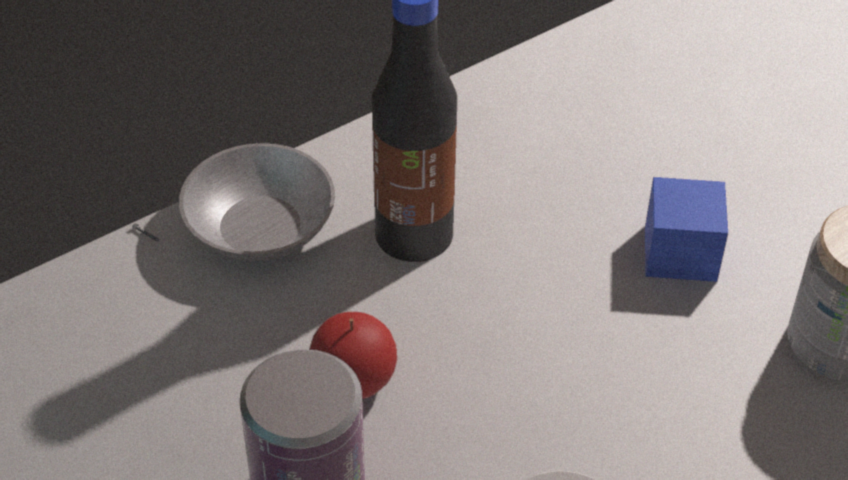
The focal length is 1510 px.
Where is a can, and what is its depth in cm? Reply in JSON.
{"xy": [303, 418], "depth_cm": 89.6}
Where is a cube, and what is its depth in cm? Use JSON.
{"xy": [686, 229], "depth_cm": 108.2}
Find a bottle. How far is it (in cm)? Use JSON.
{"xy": [414, 139], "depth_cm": 103.8}
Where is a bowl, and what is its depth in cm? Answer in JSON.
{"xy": [257, 201], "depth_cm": 116.7}
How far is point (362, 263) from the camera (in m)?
1.129
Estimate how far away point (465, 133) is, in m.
1.227
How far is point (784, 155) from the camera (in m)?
1.212
